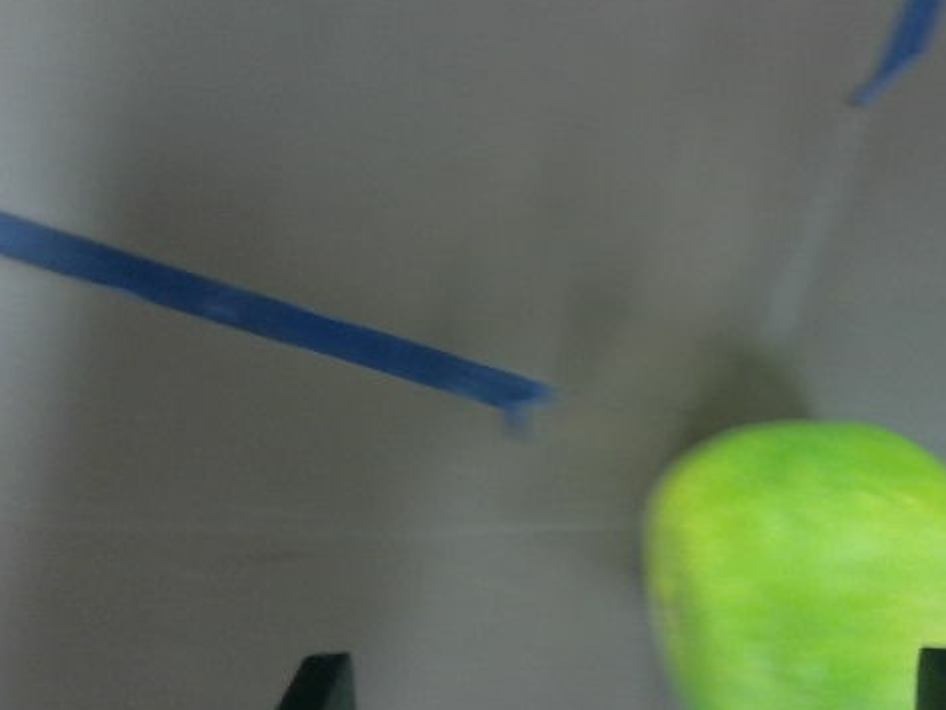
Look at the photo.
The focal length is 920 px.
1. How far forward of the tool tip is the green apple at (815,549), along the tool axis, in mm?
32 mm.
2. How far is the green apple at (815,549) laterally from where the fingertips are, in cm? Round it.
Right by 4 cm.
